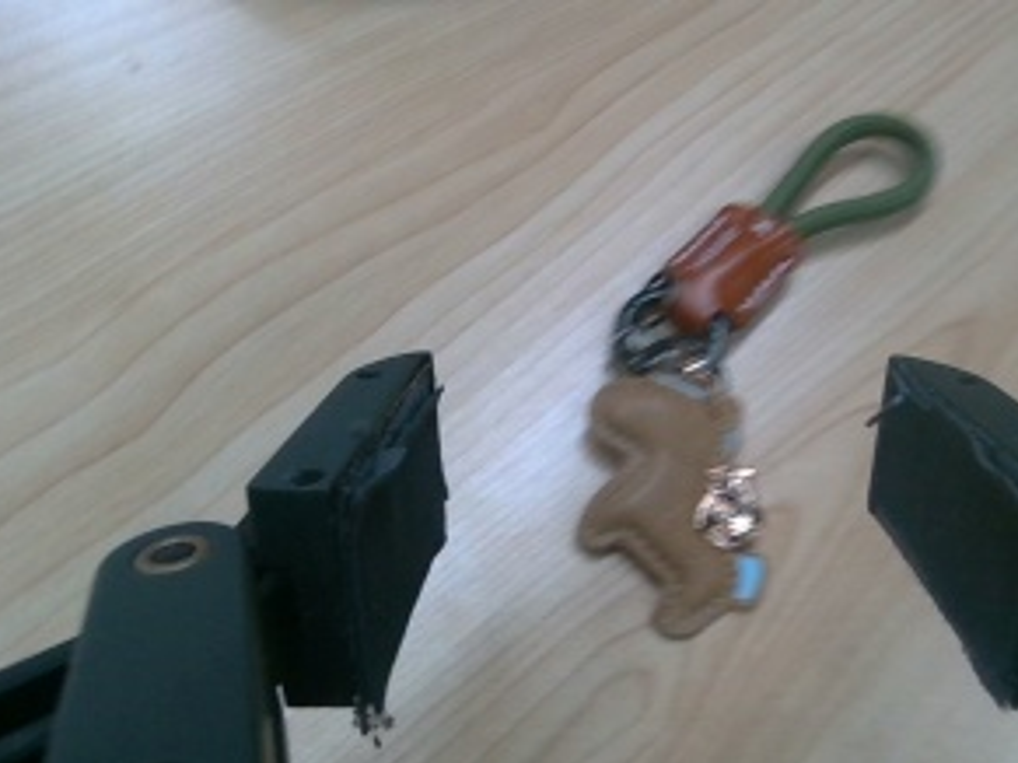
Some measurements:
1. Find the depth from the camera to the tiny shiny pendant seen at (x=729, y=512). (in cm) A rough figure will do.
Its depth is about 17 cm.
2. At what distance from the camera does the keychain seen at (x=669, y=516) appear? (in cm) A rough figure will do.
Around 16 cm.
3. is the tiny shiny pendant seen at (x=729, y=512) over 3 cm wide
no
